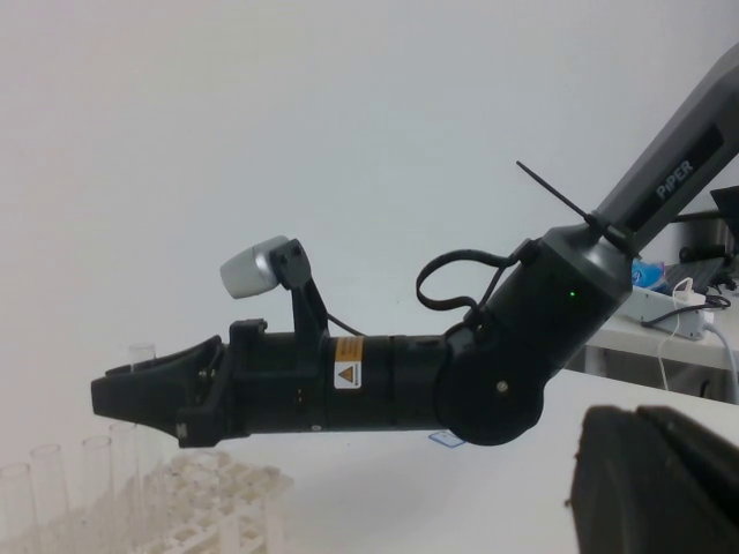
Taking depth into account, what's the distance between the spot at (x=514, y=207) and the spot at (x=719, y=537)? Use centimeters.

about 67.6 centimeters

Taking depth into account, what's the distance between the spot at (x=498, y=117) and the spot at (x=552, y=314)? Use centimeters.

about 39.1 centimeters

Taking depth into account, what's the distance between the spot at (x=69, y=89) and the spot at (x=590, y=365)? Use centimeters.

about 65.7 centimeters

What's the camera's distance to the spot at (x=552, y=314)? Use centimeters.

about 34.1 centimeters

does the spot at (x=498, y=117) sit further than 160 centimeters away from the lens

nope

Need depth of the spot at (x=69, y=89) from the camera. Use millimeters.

about 422 millimeters

